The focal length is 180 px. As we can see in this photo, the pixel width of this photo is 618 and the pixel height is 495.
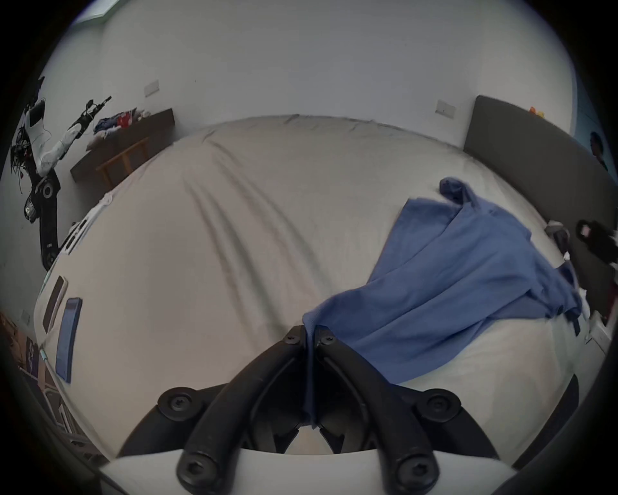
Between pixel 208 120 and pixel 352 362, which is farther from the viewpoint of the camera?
pixel 208 120

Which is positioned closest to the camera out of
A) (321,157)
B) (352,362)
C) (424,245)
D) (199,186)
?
(352,362)

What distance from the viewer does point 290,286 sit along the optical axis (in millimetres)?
190

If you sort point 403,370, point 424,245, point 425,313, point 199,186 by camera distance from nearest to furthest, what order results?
1. point 403,370
2. point 425,313
3. point 424,245
4. point 199,186

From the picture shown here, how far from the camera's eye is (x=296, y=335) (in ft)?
0.303

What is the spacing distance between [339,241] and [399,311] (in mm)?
116

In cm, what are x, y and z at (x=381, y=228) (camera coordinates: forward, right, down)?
(25.9, 10.7, -3.0)

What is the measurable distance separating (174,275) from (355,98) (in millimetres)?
1266

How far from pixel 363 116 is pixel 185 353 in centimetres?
134.0

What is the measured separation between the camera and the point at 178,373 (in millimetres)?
115

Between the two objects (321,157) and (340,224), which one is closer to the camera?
(340,224)

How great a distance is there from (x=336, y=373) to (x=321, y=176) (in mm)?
361

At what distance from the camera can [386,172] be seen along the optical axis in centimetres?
39.8

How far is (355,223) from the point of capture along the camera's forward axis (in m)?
0.264

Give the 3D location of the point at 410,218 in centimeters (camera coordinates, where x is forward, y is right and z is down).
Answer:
(25.8, 16.0, -4.6)

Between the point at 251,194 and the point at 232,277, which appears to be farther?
the point at 251,194

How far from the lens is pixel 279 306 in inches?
6.82

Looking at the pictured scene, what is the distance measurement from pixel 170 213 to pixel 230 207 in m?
0.128

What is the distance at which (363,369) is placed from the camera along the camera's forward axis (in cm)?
6.1

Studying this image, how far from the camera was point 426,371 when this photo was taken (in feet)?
0.388

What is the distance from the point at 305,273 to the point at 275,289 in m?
0.038

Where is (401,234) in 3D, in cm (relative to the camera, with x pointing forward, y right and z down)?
(23.9, 13.0, -2.0)

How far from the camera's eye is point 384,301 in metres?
0.163
